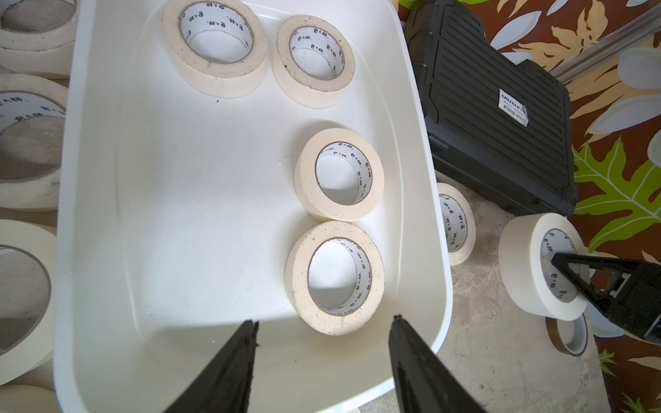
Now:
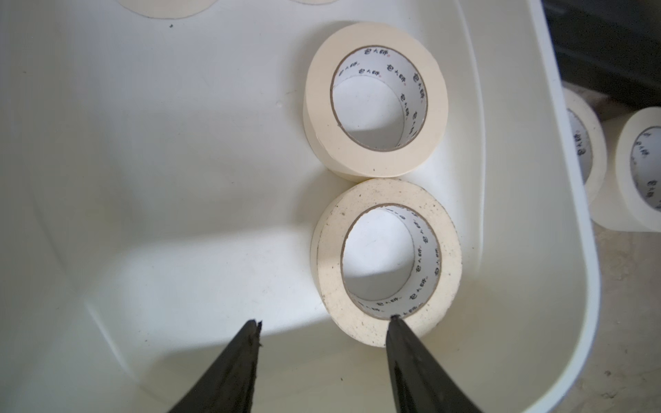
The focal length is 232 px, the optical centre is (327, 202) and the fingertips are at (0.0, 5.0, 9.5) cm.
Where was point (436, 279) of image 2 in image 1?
[367, 293]
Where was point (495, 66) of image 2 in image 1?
[409, 168]
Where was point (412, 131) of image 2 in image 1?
[362, 195]
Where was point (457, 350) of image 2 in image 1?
[377, 343]
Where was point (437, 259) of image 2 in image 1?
[369, 279]
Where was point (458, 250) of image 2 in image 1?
[382, 275]
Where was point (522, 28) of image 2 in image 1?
[420, 153]
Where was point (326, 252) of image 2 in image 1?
[299, 262]
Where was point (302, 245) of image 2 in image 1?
[281, 260]
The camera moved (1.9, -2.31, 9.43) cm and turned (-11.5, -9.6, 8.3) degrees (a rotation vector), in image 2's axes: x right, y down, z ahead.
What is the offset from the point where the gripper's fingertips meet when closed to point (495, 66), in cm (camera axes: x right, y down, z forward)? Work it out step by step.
Match in image 1: (409, 168)
Lens distortion: small
Corrected for the turn = (409, 168) rotated by (11.5, 9.6, -8.3) degrees = (452, 97)
Disparity in x = 452 − 495 = -43 px
Pixels from centre = 452 − 327 = 125 px
Depth = (focal length × move right − pixels from centre × move ahead) ÷ disparity = (232 × 1.9 − 125 × 9.43) ÷ (-43) = (440.8 − 1178.75) ÷ (-43) = -737.95 ÷ (-43) = 17.2 cm
Right of the camera ≈ 12.5 cm
Down from the camera ≈ -9.5 cm
From the fingertips = (right, down, depth) − fingertips = (12.5, -9.5, 17.2) − (0.0, 5.0, 9.5) = (12.5, -14.5, 7.7) cm
If I closed now, would that point be between the fingertips? no
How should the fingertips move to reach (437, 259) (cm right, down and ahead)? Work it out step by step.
Match in image 1: (369, 279)
Lens distortion: small, but non-square pixels can throw off triangulation
Depth by eye ≈ 18.2 cm
Right of the camera ≈ 8.6 cm
Down from the camera ≈ 4.2 cm
From the fingertips = (right, down, depth) − fingertips = (8.6, 4.2, 18.2) − (0.0, 5.0, 9.5) = (8.6, -0.8, 8.7) cm
If I closed now, would that point be between the fingertips? no
